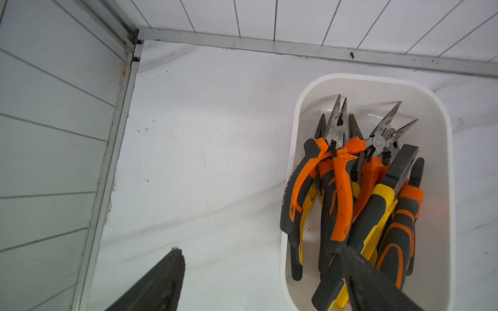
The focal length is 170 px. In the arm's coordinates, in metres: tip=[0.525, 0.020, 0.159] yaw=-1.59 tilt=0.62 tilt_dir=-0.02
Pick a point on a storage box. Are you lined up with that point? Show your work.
Storage box: pixel (377, 78)
Going straight down, the gripper lands at: (256, 213)
Gap right in the picture ~ 0.133 m
Gap up in the picture ~ 0.145 m
Picture right, in the arm's axes = (cos(yaw), sin(yaw)) = (cos(-1.59), sin(-1.59)) = (-0.019, -1.000)
Picture up, in the arm's axes = (-sin(yaw), cos(yaw)) = (1.000, -0.019)
Move = gap right * picture right + gap up * picture up = 0.133 * (-0.019, -1.000) + 0.145 * (1.000, -0.019) = (0.142, -0.136) m
Goal = tip + move = (0.525, 0.020) + (0.142, -0.136) = (0.667, -0.116) m
Distance to move = sqrt(0.142**2 + (-0.136)**2) = 0.197 m
Lined up (within 0.02 m)? 0.197 >= 0.02, so no
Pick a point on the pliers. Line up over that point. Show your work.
Pliers: pixel (339, 188)
Going straight down, the gripper lands at: (256, 213)
Gap right in the picture ~ 0.081 m
Gap up in the picture ~ 0.032 m
Picture right, in the arm's axes = (cos(yaw), sin(yaw)) = (cos(-1.59), sin(-1.59)) = (-0.019, -1.000)
Picture up, in the arm's axes = (-sin(yaw), cos(yaw)) = (1.000, -0.019)
Move = gap right * picture right + gap up * picture up = 0.081 * (-0.019, -1.000) + 0.032 * (1.000, -0.019) = (0.030, -0.082) m
Goal = tip + move = (0.525, 0.020) + (0.030, -0.082) = (0.555, -0.062) m
Distance to move = sqrt(0.030**2 + (-0.082)**2) = 0.087 m
Lined up already (within 0.02 m)? 0.087 >= 0.02, so no
